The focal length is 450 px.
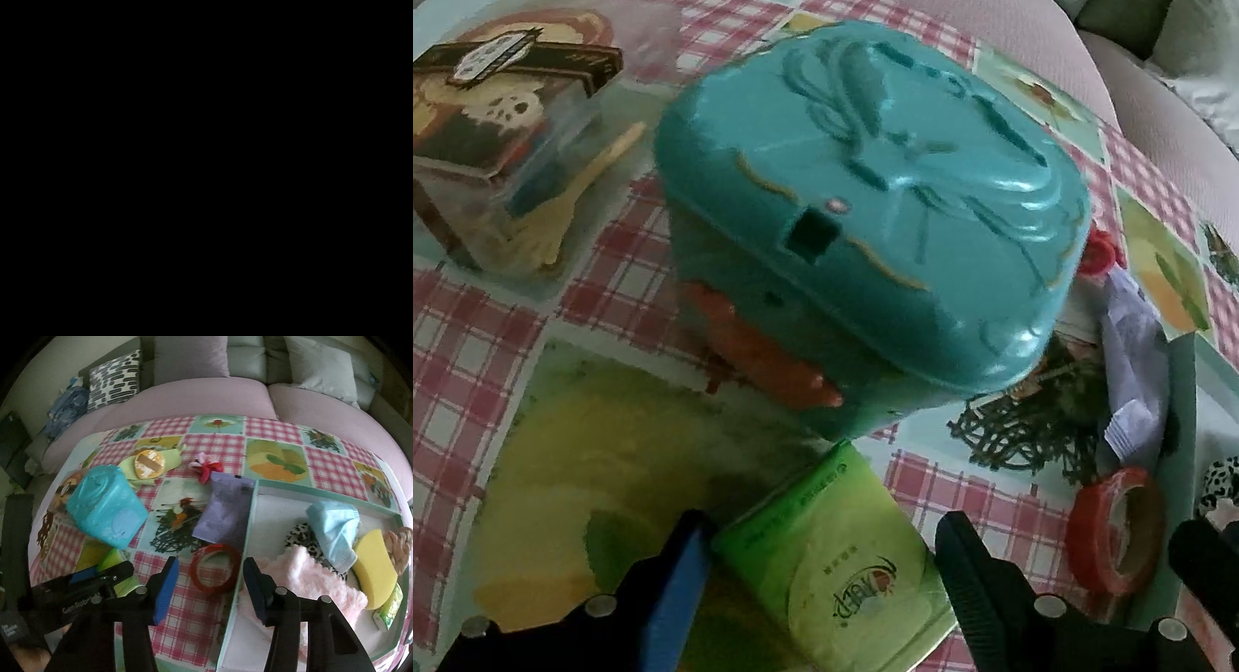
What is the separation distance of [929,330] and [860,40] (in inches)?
2.72

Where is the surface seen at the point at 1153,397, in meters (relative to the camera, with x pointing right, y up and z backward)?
(0.154, -0.022, -0.168)

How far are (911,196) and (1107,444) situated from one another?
0.554 ft

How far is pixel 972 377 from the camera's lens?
65mm

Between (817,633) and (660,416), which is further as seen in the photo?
(660,416)

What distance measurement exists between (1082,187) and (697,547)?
0.126m

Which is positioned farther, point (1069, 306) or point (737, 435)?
point (1069, 306)

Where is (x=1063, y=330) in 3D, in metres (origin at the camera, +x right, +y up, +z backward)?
(0.110, 0.006, -0.189)

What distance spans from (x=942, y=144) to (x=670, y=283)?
10.4cm

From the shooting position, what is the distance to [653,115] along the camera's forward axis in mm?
174

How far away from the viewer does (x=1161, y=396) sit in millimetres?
174

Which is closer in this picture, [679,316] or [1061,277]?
[1061,277]

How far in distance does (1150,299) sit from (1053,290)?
8.85 inches

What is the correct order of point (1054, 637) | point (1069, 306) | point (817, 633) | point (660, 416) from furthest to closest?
point (1069, 306) → point (660, 416) → point (817, 633) → point (1054, 637)

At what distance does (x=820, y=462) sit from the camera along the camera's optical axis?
4.38 inches

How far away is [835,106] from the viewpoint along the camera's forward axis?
72 mm

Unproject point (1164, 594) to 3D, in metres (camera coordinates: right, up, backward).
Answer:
(0.147, -0.102, -0.126)

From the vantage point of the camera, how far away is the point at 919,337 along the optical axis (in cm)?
6.3

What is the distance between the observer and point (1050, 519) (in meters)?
0.149

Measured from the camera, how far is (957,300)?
0.207ft

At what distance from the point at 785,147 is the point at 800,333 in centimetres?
3.3

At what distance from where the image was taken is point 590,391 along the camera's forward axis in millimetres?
124

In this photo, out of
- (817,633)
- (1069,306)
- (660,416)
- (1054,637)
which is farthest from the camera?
(1069,306)
